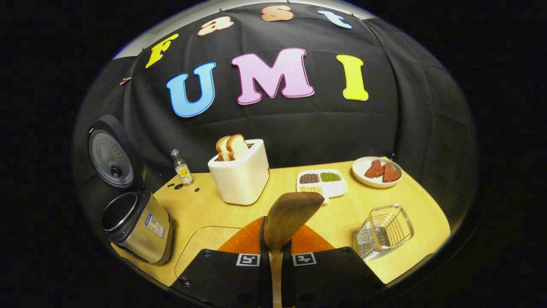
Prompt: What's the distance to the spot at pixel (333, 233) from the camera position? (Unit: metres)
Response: around 0.248 m

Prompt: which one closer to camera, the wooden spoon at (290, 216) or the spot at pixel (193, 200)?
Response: the wooden spoon at (290, 216)

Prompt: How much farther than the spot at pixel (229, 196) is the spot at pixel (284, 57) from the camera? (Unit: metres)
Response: around 0.105 m

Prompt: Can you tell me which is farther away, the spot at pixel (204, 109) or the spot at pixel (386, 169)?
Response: the spot at pixel (204, 109)

